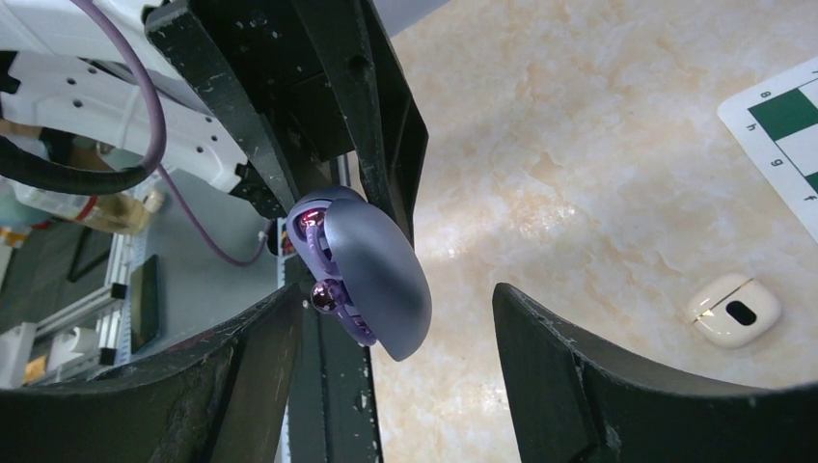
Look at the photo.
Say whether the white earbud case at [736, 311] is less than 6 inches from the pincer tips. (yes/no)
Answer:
No
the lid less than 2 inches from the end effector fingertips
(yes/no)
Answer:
Yes
